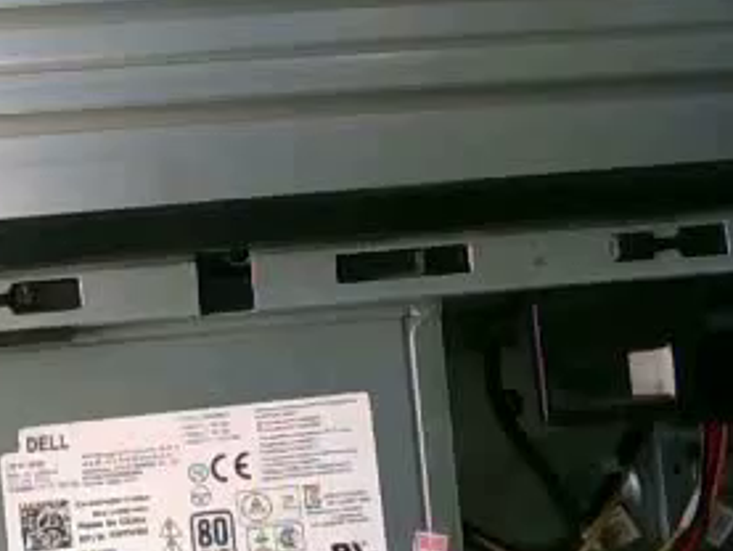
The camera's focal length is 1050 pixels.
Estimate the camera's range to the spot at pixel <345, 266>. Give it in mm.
213 millimetres

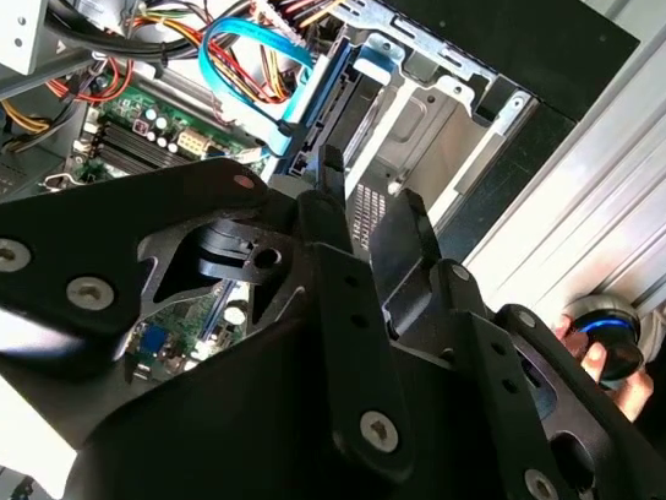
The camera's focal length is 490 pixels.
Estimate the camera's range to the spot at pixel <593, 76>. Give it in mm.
185 millimetres

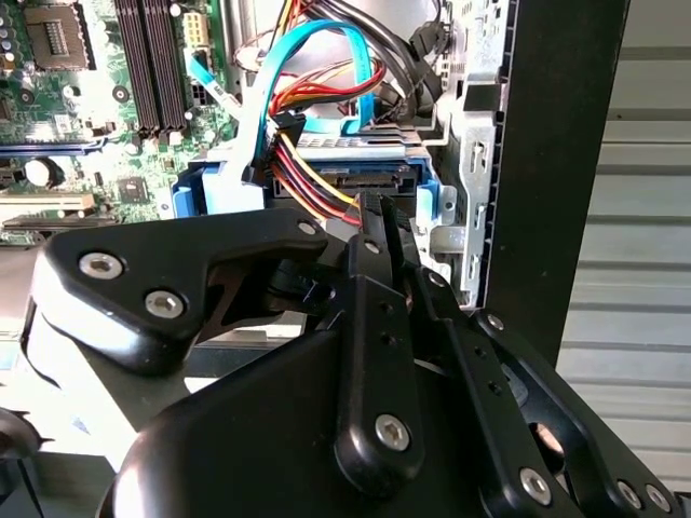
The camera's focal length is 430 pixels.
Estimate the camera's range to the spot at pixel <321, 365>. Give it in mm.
80 millimetres

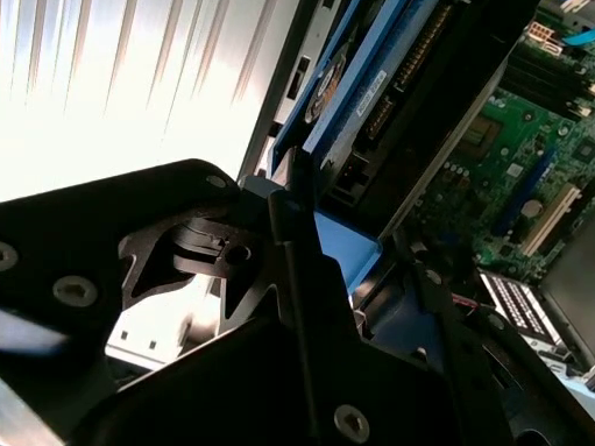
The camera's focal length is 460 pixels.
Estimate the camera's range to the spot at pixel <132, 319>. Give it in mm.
609 millimetres

